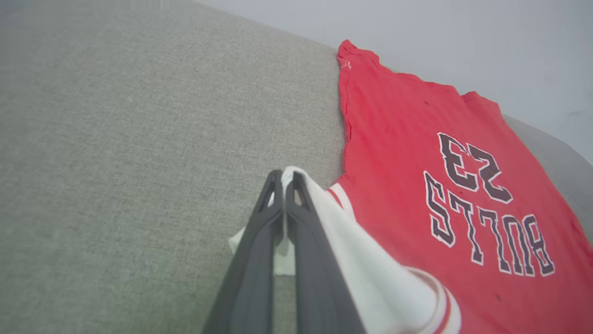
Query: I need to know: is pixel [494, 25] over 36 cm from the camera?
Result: Yes
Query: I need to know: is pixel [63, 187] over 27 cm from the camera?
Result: No
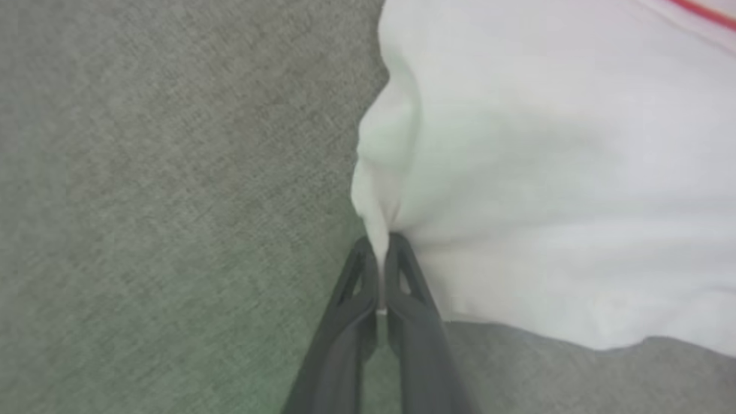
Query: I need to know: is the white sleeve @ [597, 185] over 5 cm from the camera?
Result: Yes
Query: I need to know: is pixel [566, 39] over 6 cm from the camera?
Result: Yes
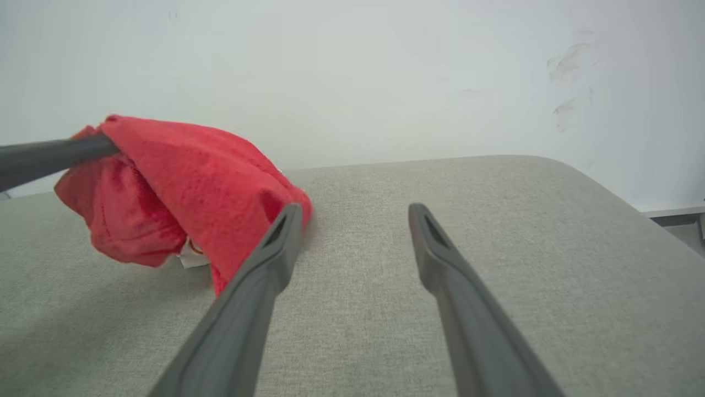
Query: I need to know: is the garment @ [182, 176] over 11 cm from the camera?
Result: Yes
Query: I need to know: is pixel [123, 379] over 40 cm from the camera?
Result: No
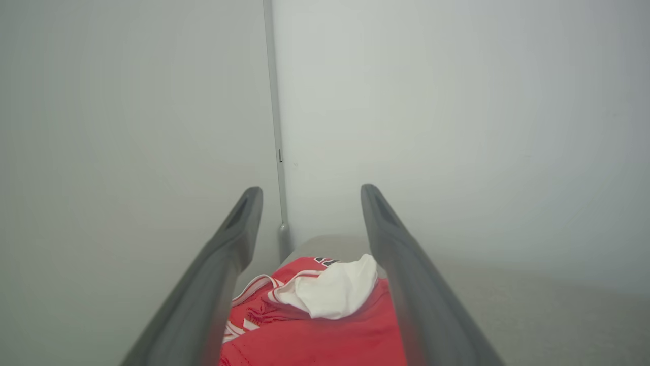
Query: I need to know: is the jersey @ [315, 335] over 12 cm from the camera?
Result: Yes
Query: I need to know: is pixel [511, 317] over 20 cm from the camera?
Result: Yes
